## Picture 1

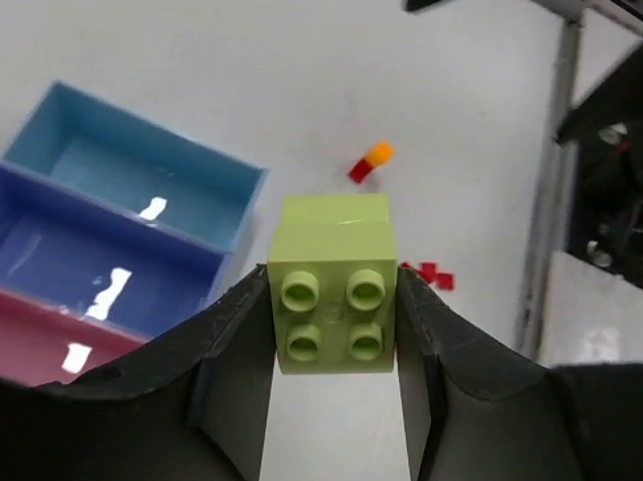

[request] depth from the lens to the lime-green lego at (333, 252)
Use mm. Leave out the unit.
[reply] 129
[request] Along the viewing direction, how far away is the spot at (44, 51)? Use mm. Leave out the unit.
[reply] 460
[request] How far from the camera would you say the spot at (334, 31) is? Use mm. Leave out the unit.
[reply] 561
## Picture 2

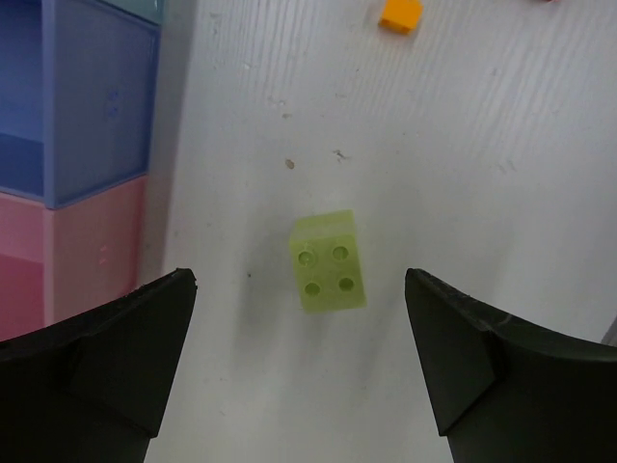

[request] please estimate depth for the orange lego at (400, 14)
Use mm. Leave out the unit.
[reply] 163
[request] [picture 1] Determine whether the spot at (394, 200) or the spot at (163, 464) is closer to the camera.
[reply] spot at (163, 464)
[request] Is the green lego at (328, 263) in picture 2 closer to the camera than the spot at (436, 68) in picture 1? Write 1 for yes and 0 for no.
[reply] 1
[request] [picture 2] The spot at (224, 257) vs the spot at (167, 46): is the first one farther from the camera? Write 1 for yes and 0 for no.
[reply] 1
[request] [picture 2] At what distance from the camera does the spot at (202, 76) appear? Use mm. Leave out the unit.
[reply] 189
